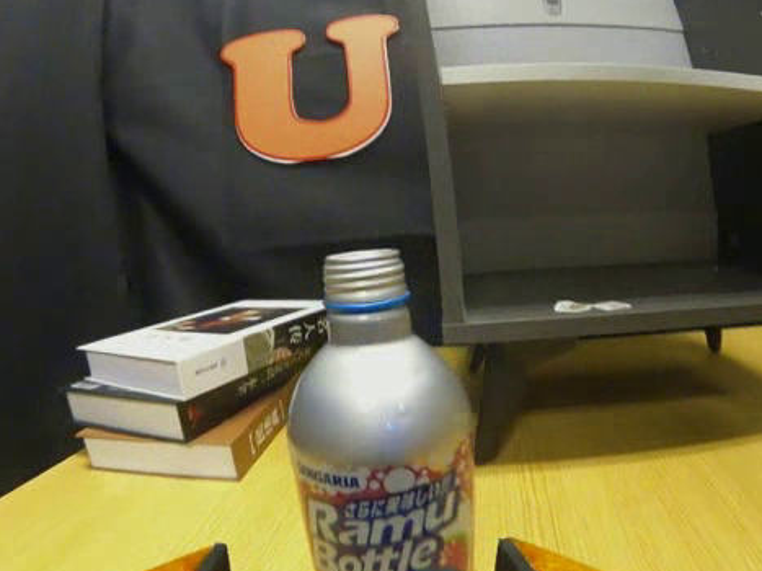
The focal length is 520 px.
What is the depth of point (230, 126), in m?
0.791
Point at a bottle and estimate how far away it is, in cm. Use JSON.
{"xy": [382, 408], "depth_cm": 15.3}
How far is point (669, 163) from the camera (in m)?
0.527
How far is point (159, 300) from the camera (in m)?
0.864
